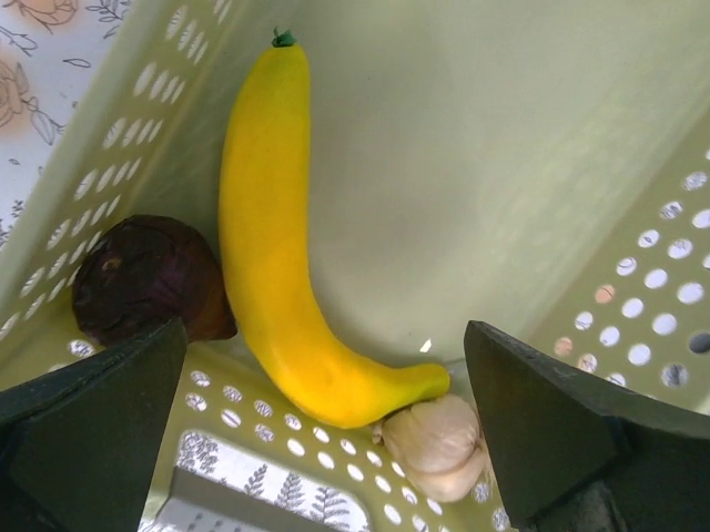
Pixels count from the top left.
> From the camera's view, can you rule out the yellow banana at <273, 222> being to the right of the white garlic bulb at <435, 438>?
Yes
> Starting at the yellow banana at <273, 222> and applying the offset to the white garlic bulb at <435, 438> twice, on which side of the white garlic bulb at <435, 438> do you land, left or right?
Right
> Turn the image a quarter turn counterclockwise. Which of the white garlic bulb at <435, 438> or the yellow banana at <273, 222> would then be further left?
The yellow banana
